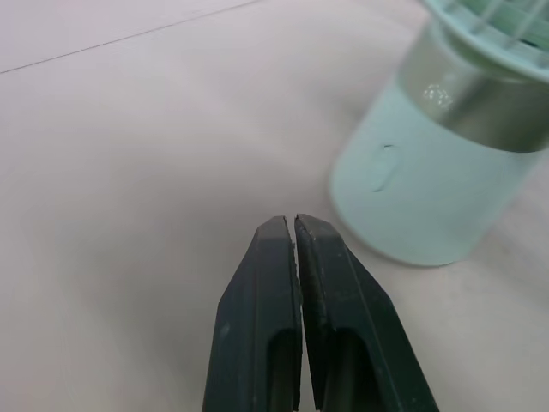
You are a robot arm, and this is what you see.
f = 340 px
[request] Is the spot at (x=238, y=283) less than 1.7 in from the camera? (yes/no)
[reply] No.
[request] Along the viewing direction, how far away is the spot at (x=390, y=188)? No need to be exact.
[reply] Roughly 5 in.
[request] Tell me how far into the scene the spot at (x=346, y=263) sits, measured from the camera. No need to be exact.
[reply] Roughly 3 in.
